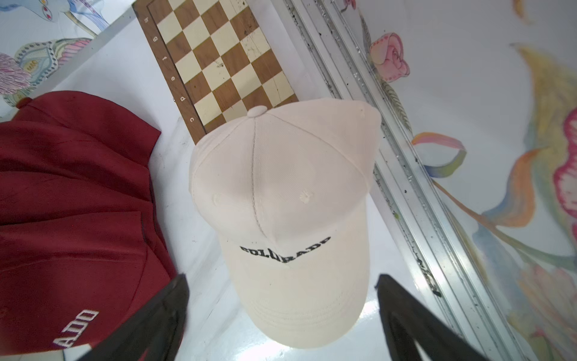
According to the camera on the gripper, do we move up or down to point at the chessboard seen at (223, 73)?
Answer: up
In image terms, is the chessboard seen at (223, 73) left of the end effector?
Answer: yes
How far must you still advance to be level with the chessboard seen at (223, 73)? Use centimeters.
Answer: 17.5
